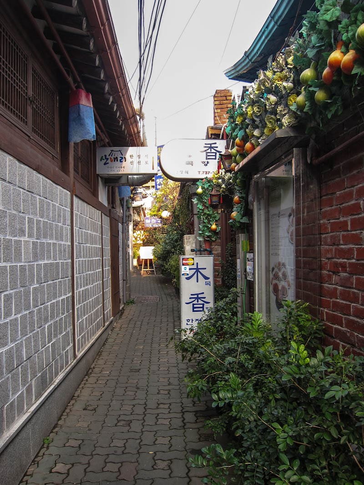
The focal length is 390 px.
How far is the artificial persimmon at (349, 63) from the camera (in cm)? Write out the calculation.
Edges: (354, 50), (343, 73)
Real size ≈ 13.1 cm
Size in pixels = sqrt((354 - 343)^2 + (73 - 50)^2) = 25 px
Depth = focal length * real size / size in pixels = 390 * 13.1 / 25 = 204.4 cm
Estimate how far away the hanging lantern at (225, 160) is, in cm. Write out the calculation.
Edges: (226, 149), (230, 169)
Real size ≈ 30.4 cm
Size in pixels = sqrt((230 - 226)^2 + (169 - 149)^2) = 20 px
Depth = focal length * real size / size in pixels = 390 * 30.4 / 20 = 592.8 cm
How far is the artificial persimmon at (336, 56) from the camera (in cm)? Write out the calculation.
Edges: (341, 41), (331, 70)
Real size ≈ 16.6 cm
Size in pixels = sqrt((341 - 331)^2 + (70 - 41)^2) = 31 px
Depth = focal length * real size / size in pixels = 390 * 16.6 / 31 = 208.8 cm
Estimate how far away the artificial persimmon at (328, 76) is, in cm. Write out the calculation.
Edges: (327, 66), (327, 84)
Real size ≈ 10.3 cm
Size in pixels = 84 - 66 = 18 px
Depth = focal length * real size / size in pixels = 390 * 10.3 / 18 = 223.2 cm
